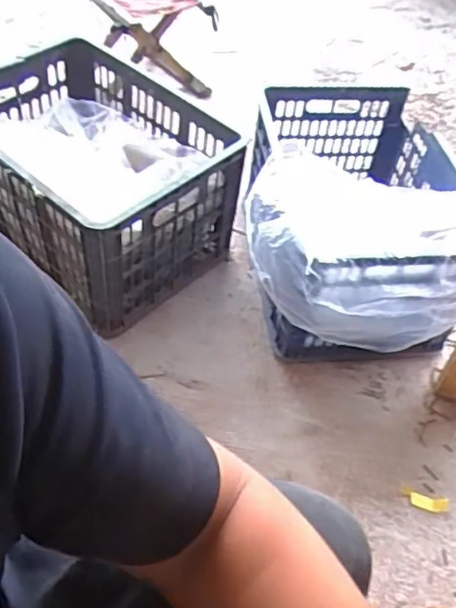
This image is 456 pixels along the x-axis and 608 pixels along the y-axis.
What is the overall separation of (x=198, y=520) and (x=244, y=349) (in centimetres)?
78.7

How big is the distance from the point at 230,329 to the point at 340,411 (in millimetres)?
247

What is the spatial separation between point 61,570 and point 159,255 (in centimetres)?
71.5

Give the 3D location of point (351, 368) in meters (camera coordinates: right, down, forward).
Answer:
(0.218, 0.113, 1.104)

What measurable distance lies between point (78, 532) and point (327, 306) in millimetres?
648

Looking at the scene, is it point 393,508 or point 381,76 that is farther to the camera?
point 381,76

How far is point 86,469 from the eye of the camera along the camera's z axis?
0.945 feet

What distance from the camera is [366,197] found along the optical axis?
39.41 inches

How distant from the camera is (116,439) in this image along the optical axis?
0.299 meters

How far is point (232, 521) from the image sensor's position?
343mm

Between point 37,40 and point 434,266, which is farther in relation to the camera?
point 37,40

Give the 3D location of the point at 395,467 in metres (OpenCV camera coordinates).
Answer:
(0.265, 0.259, 0.995)

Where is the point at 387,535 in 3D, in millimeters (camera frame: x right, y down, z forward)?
(237, 344, 936)

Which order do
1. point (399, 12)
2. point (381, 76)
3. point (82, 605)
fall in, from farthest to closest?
point (399, 12) > point (381, 76) > point (82, 605)

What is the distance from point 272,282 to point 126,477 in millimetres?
645

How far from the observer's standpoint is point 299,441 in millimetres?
1013

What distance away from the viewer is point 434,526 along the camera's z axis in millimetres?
948

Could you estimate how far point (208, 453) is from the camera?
36.0 cm

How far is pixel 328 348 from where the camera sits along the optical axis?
3.642ft

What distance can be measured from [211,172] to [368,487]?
1.865 feet

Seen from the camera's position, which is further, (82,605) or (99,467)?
(82,605)

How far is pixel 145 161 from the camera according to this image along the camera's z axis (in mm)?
1143

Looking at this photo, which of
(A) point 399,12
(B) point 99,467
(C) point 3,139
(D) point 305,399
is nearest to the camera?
(B) point 99,467
